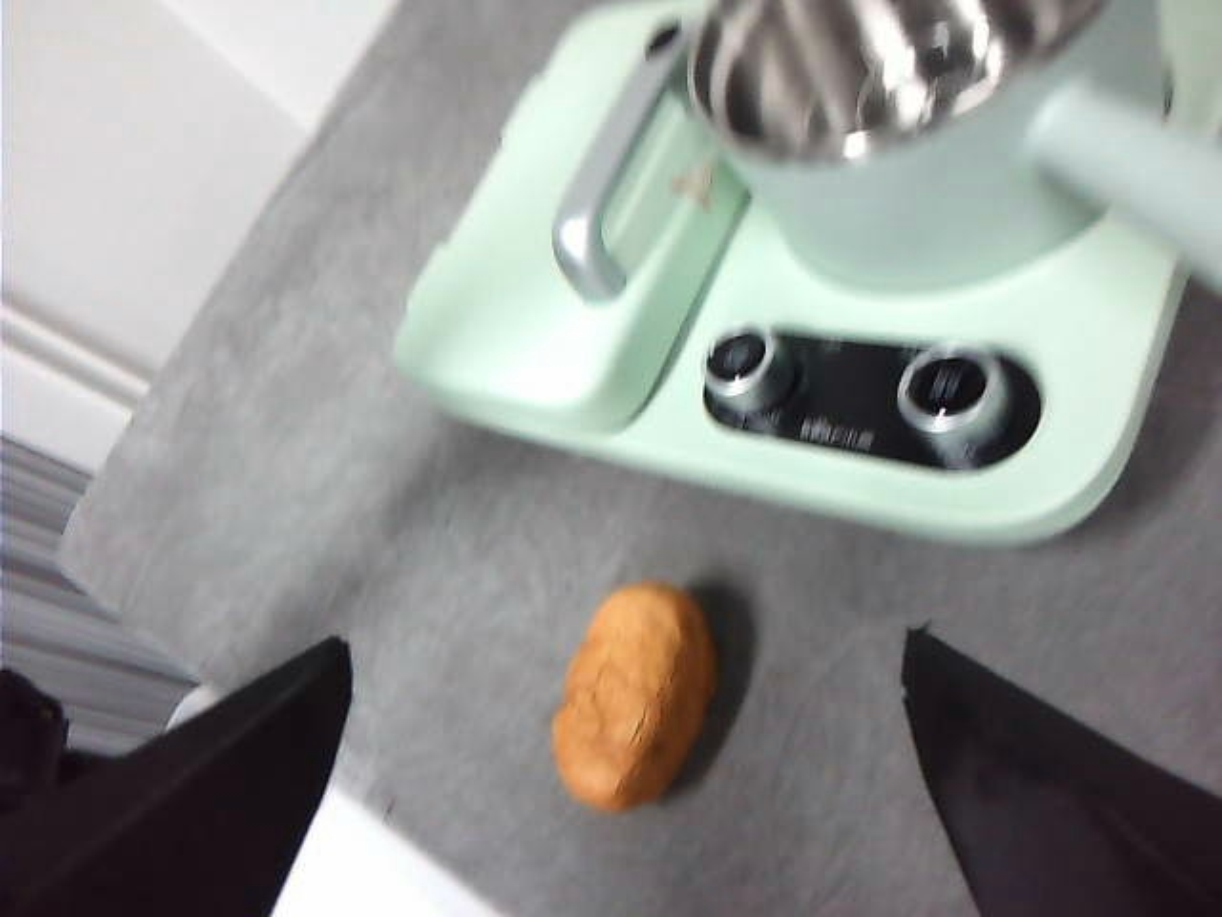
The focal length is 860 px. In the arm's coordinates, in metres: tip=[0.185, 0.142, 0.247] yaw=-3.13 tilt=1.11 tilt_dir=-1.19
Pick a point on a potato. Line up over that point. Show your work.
Potato: pixel (636, 696)
Going straight down, the gripper lands at: (1040, 891)
Offset right in the image ~ -0.120 m
Offset up in the image ~ 0.071 m
Image right, in the arm's axes = (cos(yaw), sin(yaw)) = (cos(-3.13), sin(-3.13)) = (-1.000, -0.012)
Image up, in the arm's axes = (-sin(yaw), cos(yaw)) = (0.012, -1.000)
Move = offset right * image right + offset up * image up = -0.120 * (-1.000, -0.012) + 0.071 * (0.012, -1.000) = (0.121, -0.070) m
New position = tip + move = (0.185, 0.142) + (0.121, -0.070) = (0.306, 0.072) m
Distance to move = sqrt(0.121**2 + (-0.070)**2) = 0.140 m
Already lined up (within 0.02 m)? 0.140 >= 0.02, so no
